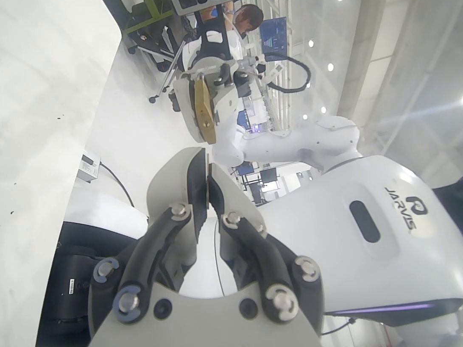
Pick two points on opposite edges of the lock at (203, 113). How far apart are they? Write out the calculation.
Real size ≈ 5.3 cm
Endpoints: (198, 79), (209, 144)
Size in pixels = √((209 − 198)² + (144 − 79)²) = 66 px
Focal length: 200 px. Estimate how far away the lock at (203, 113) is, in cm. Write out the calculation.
Distance = focal length × real size / size in pixels = 200 × 5.3 / 66 = 16.1 cm
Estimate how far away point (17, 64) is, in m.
0.237
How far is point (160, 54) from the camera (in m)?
1.876
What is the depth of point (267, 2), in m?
4.582
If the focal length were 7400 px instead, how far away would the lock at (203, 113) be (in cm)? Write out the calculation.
Distance = focal length × real size / size in pixels = 7400 × 5.3 / 66 = 594.2 cm
